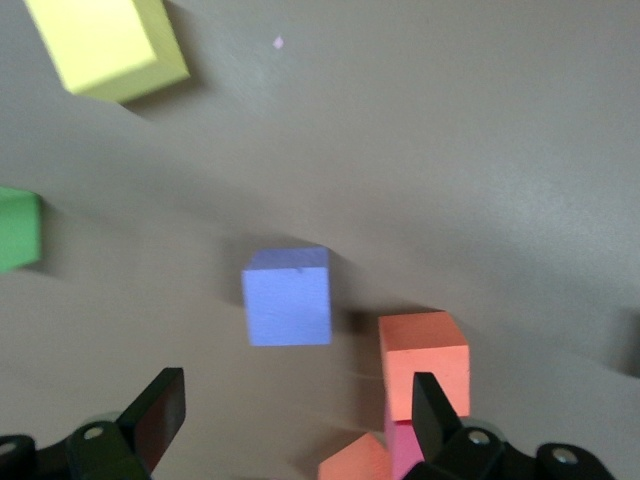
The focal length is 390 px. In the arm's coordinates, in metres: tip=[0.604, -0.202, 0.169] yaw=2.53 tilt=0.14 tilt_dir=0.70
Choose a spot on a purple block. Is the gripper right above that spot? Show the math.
Purple block: pixel (288, 296)
Going straight down, the gripper lands at: (314, 296)
Gap right in the picture ≈ -0.019 m
Gap up in the picture ≈ 0.000 m
Picture right, in the arm's axes = (cos(yaw), sin(yaw)) = (cos(2.53), sin(2.53)) = (-0.819, 0.574)
Picture up, in the arm's axes = (-sin(yaw), cos(yaw)) = (-0.574, -0.819)
Move = gap right · picture right + gap up · picture up = -0.019 · (-0.819, 0.574) + 0.000 · (-0.574, -0.819) = (0.016, -0.011) m
New position = tip + move = (0.604, -0.202) + (0.016, -0.011) = (0.620, -0.213) m
Length of the move = √(0.016² + (-0.011)²) = 0.019 m
Lined up (within 0.02 m)? 0.019 < 0.02, so yes
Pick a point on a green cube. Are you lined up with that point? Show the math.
Green cube: pixel (15, 230)
Going straight down, the gripper lands at: (314, 296)
Gap right in the picture ≈ -0.243 m
Gap up in the picture ≈ 0.046 m
Picture right, in the arm's axes = (cos(yaw), sin(yaw)) = (cos(2.53), sin(2.53)) = (-0.819, 0.574)
Picture up, in the arm's axes = (-sin(yaw), cos(yaw)) = (-0.574, -0.819)
Move = gap right · picture right + gap up · picture up = -0.243 · (-0.819, 0.574) + 0.046 · (-0.574, -0.819) = (0.173, -0.177) m
New position = tip + move = (0.604, -0.202) + (0.173, -0.177) = (0.777, -0.379) m
Length of the move = √(0.173² + (-0.177)²) = 0.248 m
Lined up (within 0.02 m)? 0.248 ≥ 0.02, so no
